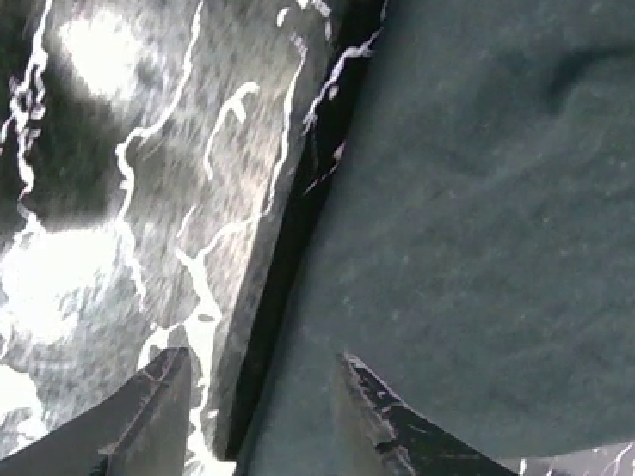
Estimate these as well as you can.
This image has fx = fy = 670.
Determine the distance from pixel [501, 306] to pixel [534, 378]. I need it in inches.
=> 1.9
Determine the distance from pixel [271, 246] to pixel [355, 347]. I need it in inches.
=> 2.0
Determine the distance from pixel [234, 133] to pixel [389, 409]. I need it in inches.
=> 4.0
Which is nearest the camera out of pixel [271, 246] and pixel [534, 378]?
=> pixel [271, 246]
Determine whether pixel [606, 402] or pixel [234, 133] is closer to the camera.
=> pixel [234, 133]
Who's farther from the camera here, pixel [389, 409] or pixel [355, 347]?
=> pixel [355, 347]
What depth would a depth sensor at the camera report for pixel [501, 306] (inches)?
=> 10.0
